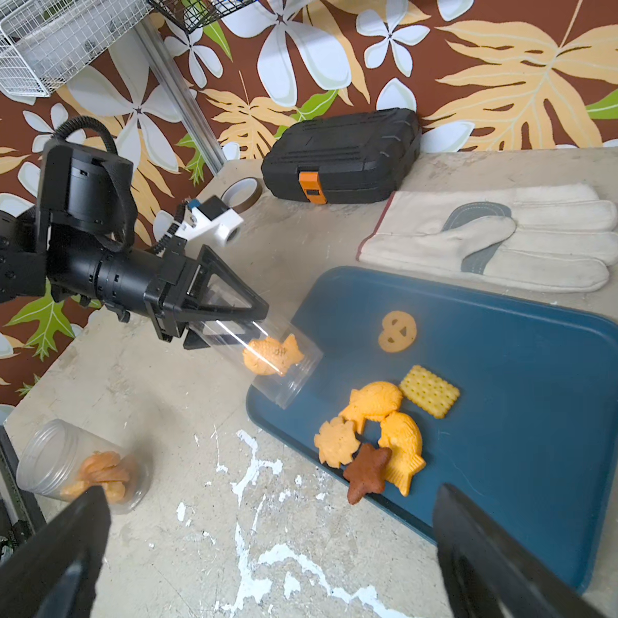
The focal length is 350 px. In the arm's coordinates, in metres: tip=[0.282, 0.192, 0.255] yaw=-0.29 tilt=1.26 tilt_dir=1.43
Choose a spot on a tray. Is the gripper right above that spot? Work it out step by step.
Tray: at (524, 374)
Where the gripper would land: (409, 605)
Gap right in the image ≈ 0.138 m
Gap up in the image ≈ 0.143 m
Image right, in the arm's axes = (cos(yaw), sin(yaw)) = (cos(-0.29), sin(-0.29)) = (0.958, -0.286)
Image up, in the arm's axes = (-sin(yaw), cos(yaw)) = (0.286, 0.958)
Move = gap right × image right + gap up × image up = 0.138 × (0.958, -0.286) + 0.143 × (0.286, 0.958) = (0.173, 0.098) m
New position = tip + move = (0.282, 0.192) + (0.173, 0.098) = (0.455, 0.290) m
Length of the move = √(0.173² + 0.098²) = 0.199 m
Lined up (within 0.02 m)? 0.199 ≥ 0.02, so no
